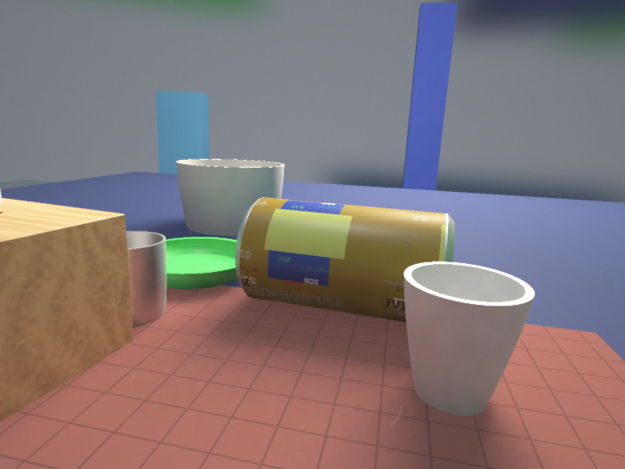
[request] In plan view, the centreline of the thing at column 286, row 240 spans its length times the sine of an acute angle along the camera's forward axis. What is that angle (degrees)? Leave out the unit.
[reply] 16
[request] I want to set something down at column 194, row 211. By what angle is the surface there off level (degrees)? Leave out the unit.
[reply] 80
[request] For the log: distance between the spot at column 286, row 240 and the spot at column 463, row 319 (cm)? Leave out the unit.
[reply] 11.1
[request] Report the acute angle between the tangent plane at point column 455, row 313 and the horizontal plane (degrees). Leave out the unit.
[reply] 84
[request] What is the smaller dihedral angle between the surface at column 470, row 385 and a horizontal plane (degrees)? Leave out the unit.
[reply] 78
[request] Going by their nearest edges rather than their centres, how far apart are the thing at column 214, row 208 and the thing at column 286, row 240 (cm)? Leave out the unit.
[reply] 13.1
